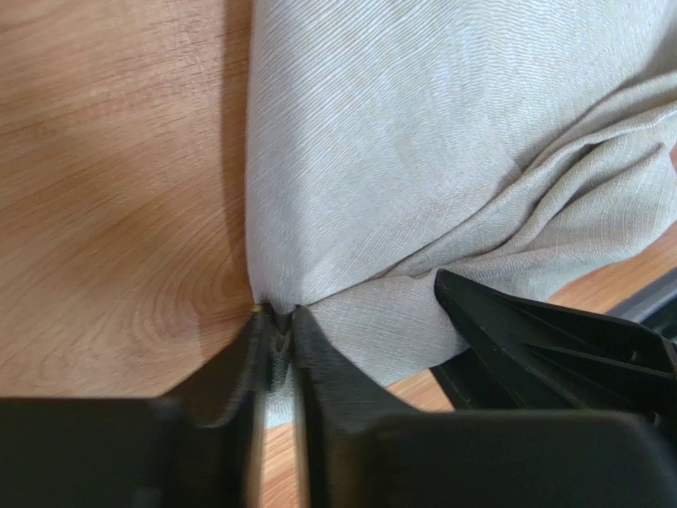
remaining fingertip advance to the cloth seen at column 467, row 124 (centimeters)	5.3
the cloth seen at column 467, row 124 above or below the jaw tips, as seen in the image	above
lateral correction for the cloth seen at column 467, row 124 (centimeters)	6.2 right
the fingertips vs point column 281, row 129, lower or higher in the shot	lower
